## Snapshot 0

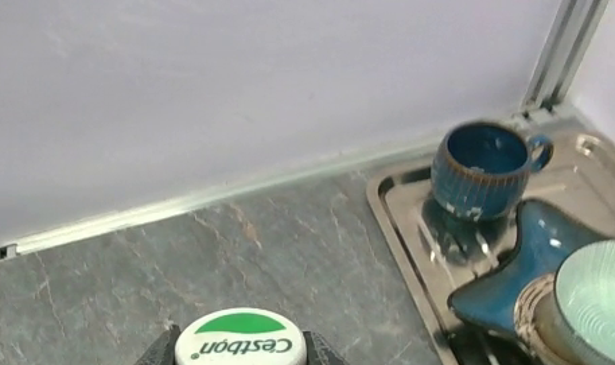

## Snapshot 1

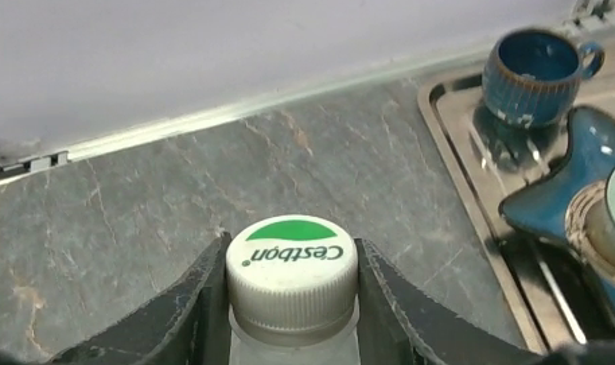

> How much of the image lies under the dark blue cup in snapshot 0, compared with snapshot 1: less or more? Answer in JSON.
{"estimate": "less"}
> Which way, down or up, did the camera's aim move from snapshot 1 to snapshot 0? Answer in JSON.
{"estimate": "up"}
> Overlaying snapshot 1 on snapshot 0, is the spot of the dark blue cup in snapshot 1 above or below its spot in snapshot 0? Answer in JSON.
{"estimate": "above"}
